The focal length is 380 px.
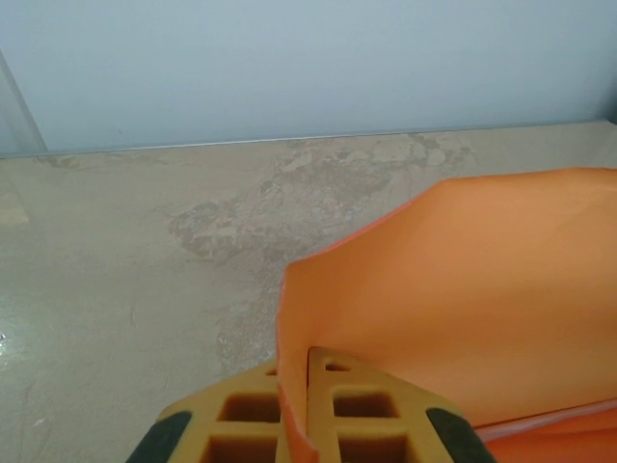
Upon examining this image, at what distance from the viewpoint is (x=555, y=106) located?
64.2cm

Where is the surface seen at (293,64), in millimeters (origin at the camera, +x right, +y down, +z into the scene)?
(-15, -221, 504)

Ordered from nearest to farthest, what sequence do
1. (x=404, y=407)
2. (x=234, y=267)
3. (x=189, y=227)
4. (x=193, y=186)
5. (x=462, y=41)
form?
(x=404, y=407), (x=234, y=267), (x=189, y=227), (x=193, y=186), (x=462, y=41)

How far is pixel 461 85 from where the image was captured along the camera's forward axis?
0.575 m

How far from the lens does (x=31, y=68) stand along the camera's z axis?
44.8 centimetres

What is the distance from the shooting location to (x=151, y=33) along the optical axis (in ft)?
1.464

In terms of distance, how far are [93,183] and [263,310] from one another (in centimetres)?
24.9

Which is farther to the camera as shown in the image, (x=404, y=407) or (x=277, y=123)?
(x=277, y=123)

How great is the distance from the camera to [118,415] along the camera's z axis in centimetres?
23.4

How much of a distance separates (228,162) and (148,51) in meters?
0.174

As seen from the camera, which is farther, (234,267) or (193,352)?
(234,267)

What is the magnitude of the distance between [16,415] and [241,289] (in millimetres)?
163

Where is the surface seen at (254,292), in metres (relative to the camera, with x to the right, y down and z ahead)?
(-0.041, 0.052, 0.310)

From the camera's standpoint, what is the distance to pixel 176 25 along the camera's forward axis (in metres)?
0.446

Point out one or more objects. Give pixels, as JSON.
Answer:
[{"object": "paper", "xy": [463, 309]}]

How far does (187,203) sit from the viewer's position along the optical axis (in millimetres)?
387

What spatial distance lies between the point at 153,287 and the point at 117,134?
0.312m

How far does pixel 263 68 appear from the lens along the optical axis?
500 millimetres
